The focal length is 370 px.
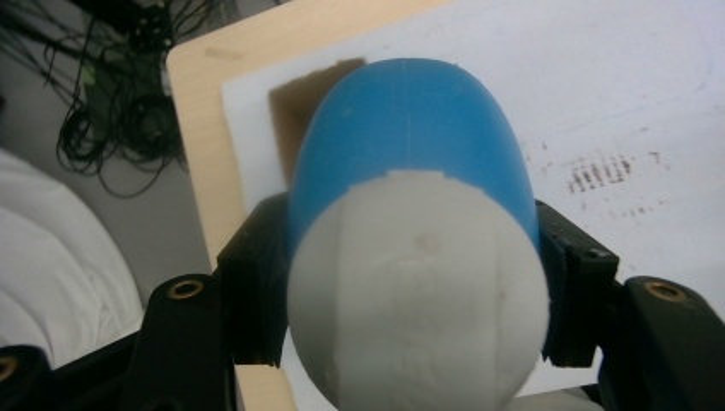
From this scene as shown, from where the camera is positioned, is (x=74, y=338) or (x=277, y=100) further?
(x=74, y=338)

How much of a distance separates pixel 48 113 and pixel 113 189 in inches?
16.18

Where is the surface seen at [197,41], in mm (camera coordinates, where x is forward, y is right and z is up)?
(568, -255, 252)

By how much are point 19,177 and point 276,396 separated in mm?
1377

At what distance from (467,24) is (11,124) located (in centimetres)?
178.0

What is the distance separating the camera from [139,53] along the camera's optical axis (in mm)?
1267

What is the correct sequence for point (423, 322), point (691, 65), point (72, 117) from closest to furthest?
point (423, 322) < point (691, 65) < point (72, 117)

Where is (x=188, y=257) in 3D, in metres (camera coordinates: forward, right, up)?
(1.270, -0.597, -0.177)

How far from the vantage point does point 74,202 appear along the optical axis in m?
1.32

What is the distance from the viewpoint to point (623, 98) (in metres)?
0.44

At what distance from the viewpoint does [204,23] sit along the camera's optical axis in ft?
4.17

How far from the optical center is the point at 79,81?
130.3 cm

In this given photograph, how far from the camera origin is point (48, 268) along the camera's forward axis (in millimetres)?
1238

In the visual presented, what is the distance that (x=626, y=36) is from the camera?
0.44 m

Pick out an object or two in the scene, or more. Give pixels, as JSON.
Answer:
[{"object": "bottle", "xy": [411, 161]}]

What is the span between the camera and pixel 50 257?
4.076ft

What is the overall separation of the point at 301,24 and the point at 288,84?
243mm
